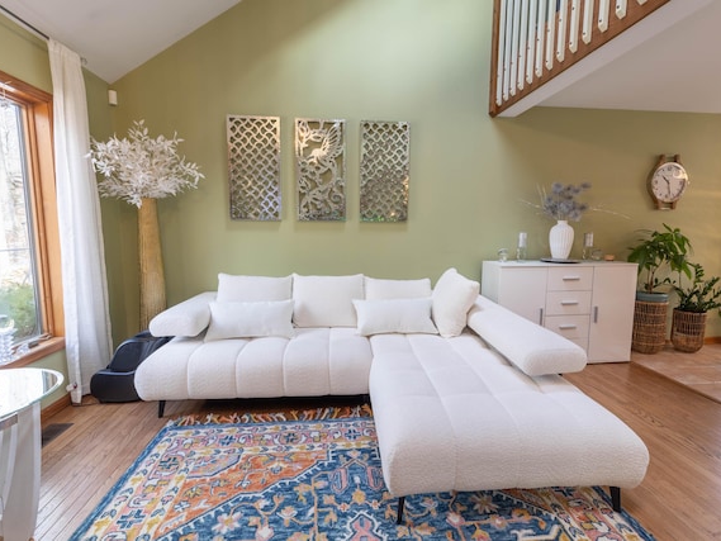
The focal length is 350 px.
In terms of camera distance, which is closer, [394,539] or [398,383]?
[394,539]

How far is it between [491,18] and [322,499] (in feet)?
12.6

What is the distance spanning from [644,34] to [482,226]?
5.68ft

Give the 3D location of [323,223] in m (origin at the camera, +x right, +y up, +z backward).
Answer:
(-0.32, 0.42, -3.18)

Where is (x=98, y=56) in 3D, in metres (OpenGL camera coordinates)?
(-1.90, 1.56, -2.63)

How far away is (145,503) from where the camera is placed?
5.14 feet

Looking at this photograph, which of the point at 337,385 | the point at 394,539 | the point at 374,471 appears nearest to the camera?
the point at 394,539

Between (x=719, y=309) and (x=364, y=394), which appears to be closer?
(x=364, y=394)

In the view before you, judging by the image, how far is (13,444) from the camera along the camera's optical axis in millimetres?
1366

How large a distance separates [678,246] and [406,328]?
110 inches

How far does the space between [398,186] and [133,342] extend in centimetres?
238

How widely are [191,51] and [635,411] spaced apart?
429 cm

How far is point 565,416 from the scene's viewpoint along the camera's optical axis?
146 cm

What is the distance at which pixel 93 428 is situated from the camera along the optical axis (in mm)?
2179

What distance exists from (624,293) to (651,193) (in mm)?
1109

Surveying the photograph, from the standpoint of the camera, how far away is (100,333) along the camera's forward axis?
2637 mm

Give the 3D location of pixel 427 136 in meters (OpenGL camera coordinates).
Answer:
(0.61, 1.20, -3.16)

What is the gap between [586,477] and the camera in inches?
53.7

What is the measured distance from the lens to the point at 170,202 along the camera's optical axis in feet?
10.1

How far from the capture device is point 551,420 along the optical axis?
1432 mm

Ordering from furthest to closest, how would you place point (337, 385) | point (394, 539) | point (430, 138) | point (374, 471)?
point (430, 138) > point (337, 385) > point (374, 471) > point (394, 539)

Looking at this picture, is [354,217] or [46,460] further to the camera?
[354,217]

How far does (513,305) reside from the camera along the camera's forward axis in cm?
300
